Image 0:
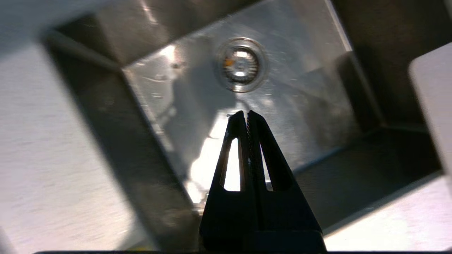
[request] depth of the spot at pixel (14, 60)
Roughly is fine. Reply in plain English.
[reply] Approximately 12 in.
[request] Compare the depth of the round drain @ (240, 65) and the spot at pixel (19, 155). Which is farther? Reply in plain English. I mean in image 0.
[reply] Farther: the round drain @ (240, 65)
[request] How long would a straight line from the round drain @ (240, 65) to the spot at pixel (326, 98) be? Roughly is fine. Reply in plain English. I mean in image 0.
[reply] Looks like 8 in.
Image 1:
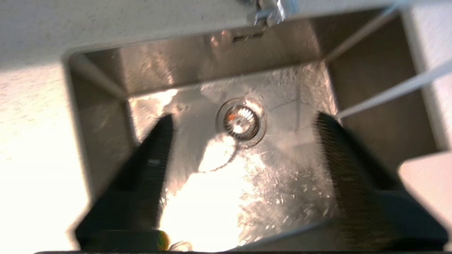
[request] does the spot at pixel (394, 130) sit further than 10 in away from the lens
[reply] yes
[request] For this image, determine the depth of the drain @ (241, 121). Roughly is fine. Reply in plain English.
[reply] Estimated at 20 in.
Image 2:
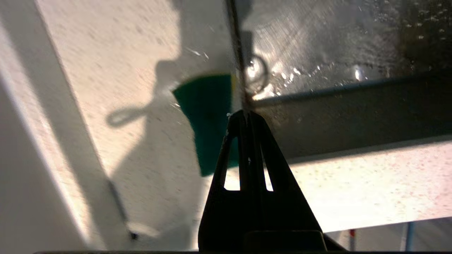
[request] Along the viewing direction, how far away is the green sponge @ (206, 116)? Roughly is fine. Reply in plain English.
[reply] Looks like 9 in.
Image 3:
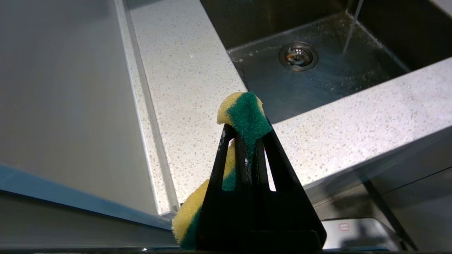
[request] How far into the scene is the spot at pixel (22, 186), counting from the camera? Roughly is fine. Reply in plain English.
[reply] 5 in, roughly.
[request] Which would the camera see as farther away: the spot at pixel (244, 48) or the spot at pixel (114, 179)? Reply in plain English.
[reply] I think the spot at pixel (244, 48).
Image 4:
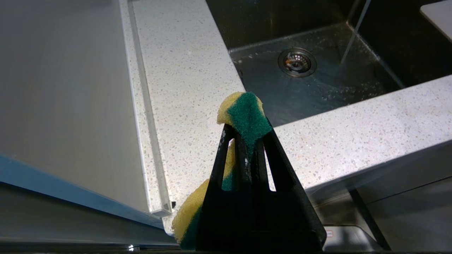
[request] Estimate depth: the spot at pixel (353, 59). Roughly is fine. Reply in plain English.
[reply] I'd estimate 27 in.
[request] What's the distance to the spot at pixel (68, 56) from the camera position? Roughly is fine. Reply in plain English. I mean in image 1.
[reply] I'd estimate 12 in.
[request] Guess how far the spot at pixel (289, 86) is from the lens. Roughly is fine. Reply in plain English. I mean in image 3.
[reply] Estimated at 24 in.
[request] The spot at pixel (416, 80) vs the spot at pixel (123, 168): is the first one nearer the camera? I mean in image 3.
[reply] no
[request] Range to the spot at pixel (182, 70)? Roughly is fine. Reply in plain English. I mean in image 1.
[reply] Around 16 in.
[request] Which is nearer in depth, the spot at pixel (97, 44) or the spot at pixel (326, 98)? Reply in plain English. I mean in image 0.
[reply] The spot at pixel (97, 44), I think.
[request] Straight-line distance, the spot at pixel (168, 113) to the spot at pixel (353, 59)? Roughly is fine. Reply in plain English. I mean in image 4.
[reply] Somewhere around 24 in.
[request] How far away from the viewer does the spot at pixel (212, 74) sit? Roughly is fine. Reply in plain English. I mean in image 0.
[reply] Looks like 19 in.
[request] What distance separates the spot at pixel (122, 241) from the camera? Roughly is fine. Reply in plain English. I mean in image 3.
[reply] 9 in or so.
